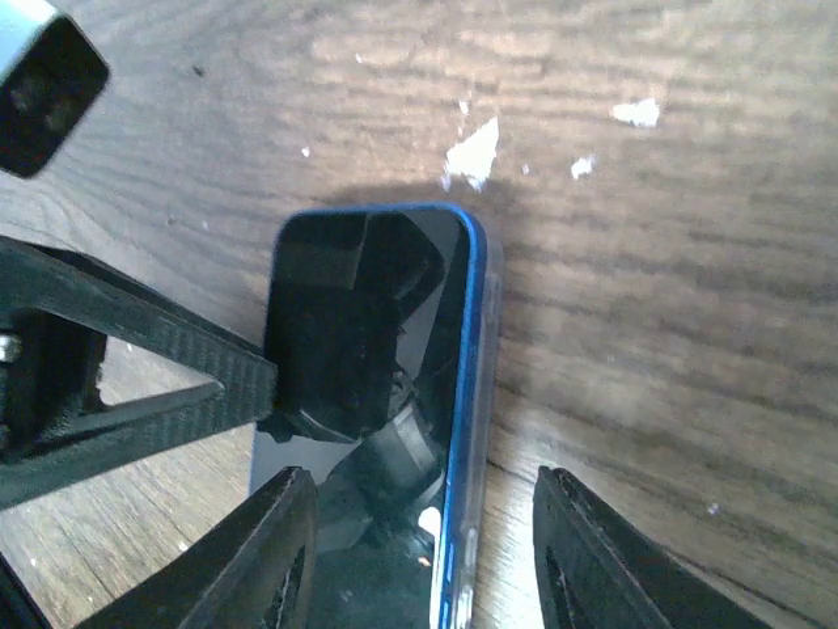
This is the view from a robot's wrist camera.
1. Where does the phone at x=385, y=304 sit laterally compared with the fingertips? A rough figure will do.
left 10 mm
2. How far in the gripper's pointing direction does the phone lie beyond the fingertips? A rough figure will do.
48 mm
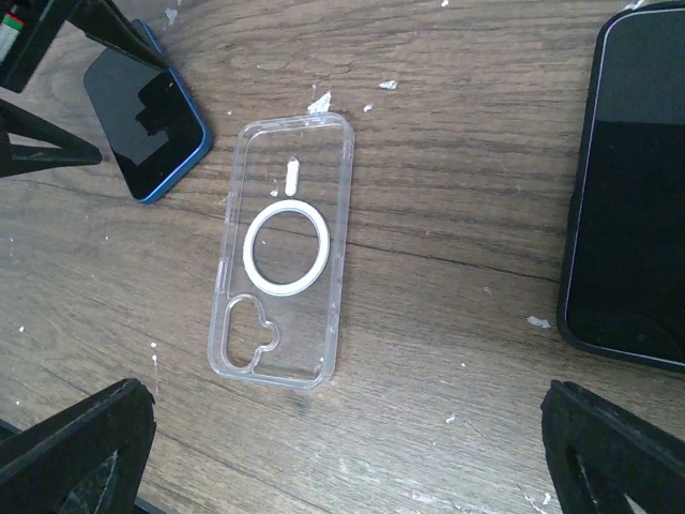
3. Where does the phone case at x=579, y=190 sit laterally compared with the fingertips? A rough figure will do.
right 100 mm
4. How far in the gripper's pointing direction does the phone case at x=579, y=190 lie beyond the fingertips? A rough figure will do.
103 mm
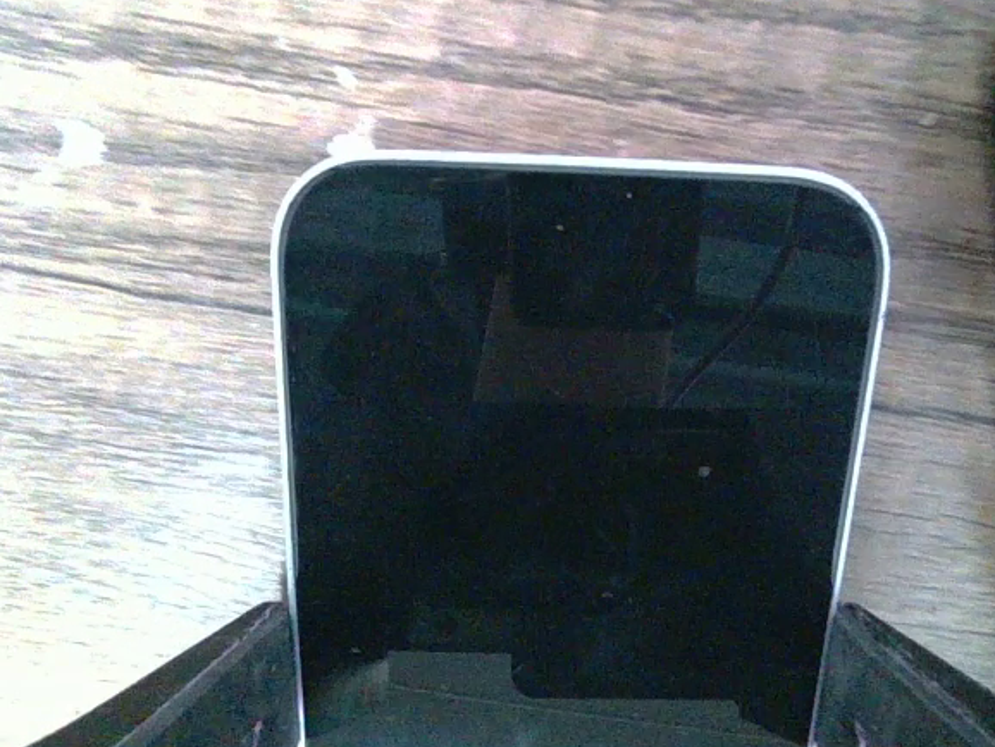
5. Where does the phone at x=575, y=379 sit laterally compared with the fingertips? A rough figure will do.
right 2 mm
